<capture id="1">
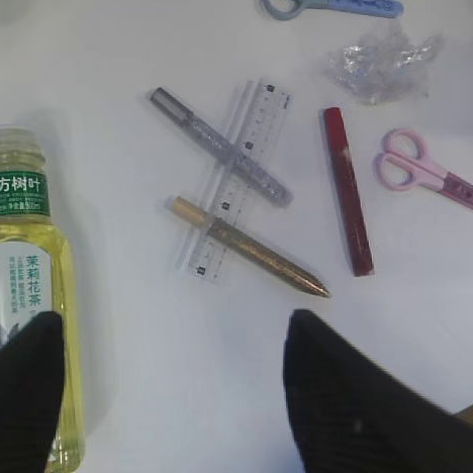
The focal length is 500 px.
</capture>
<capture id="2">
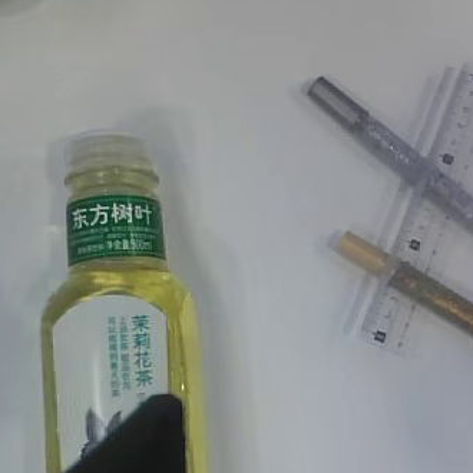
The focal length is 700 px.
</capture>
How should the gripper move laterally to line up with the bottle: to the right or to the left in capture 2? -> left
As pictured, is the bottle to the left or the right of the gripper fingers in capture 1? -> left
